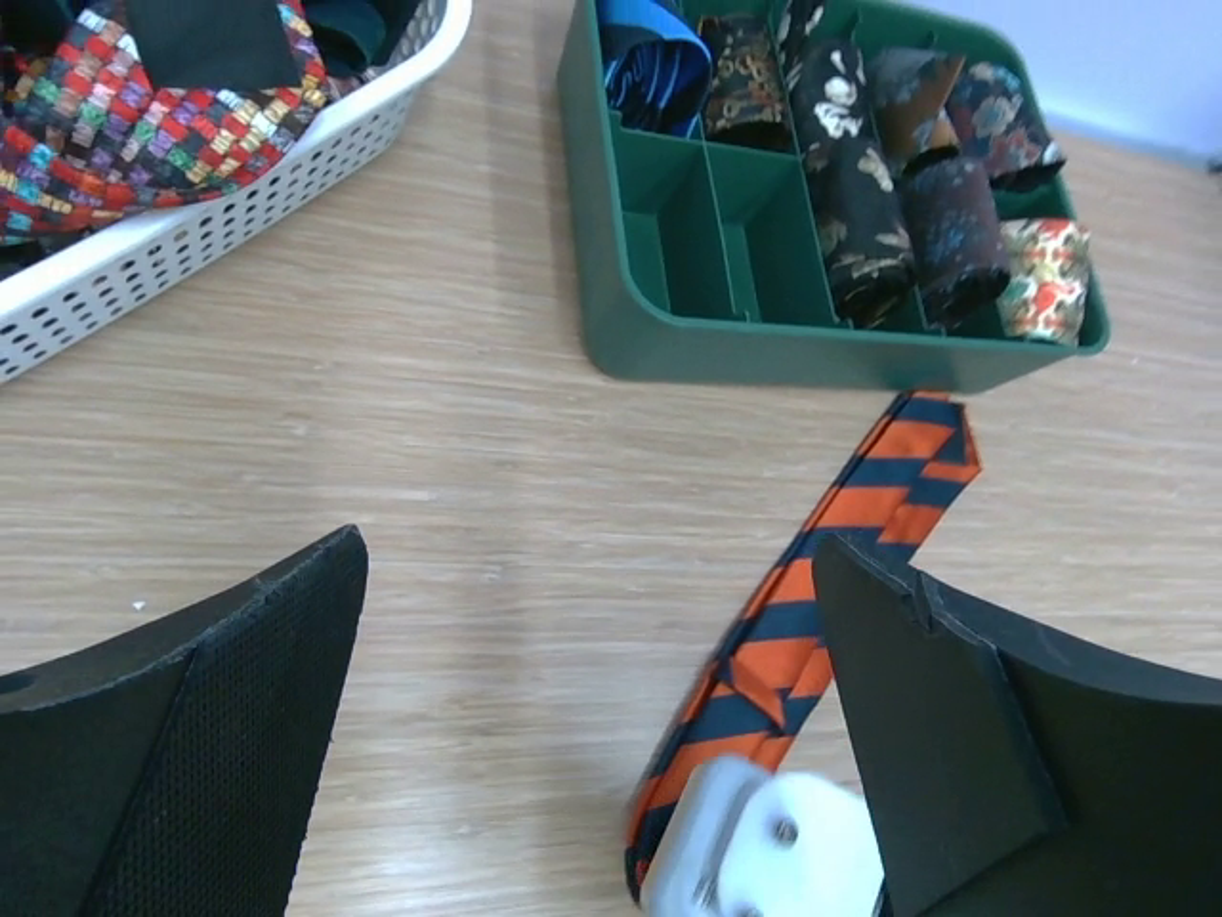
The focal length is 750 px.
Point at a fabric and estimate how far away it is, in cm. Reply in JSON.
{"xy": [749, 705], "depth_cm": 36.5}
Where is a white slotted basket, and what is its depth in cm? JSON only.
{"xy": [83, 287], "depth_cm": 27.4}
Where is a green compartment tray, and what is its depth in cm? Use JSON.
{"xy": [694, 230], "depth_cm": 40.2}
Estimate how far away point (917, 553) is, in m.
0.437
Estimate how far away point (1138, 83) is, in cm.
60.6
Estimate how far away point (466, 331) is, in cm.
38.5
